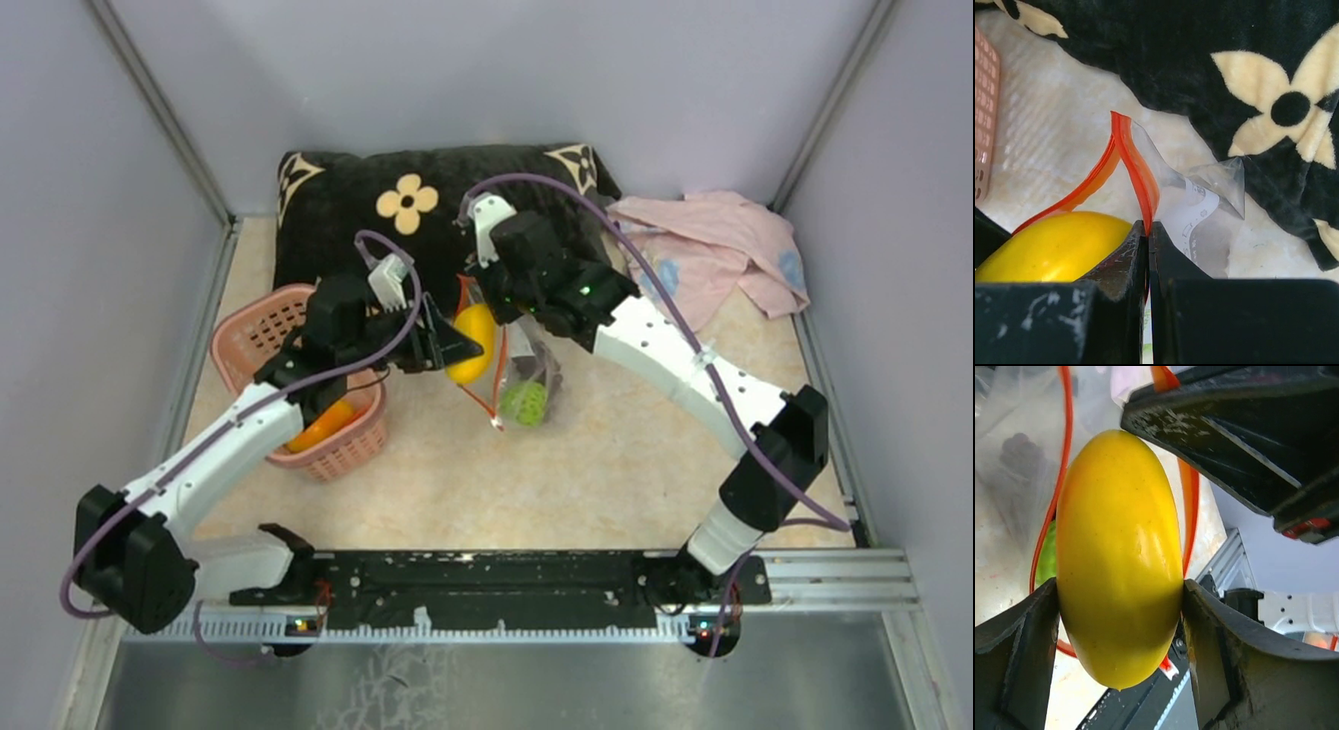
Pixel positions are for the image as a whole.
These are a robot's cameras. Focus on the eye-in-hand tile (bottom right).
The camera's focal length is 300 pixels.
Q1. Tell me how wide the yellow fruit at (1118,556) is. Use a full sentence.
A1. A grasp on the yellow fruit at (1118,556) requires a jaw opening of about 2.0 in.

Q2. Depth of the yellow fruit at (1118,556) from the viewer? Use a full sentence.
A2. In camera coordinates, the yellow fruit at (1118,556) has a depth of 4.3 in.

